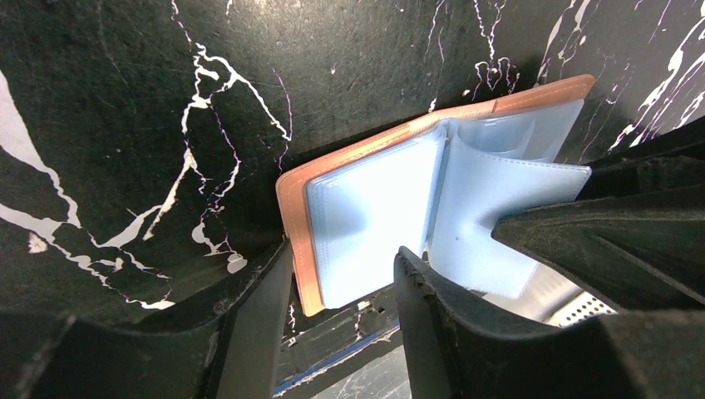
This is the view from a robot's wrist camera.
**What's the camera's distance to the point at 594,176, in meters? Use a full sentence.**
Seen from the camera, the point at 594,176 lies at a depth of 0.157 m.

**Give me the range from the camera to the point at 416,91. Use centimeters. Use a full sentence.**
From the lens, the point at 416,91 is about 13.7 cm away.

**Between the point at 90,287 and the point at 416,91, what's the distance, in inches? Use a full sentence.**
As the crow flies, the point at 90,287 to the point at 416,91 is 5.3 in.

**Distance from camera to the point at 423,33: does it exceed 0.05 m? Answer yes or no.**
yes

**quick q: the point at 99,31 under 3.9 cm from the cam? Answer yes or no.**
no

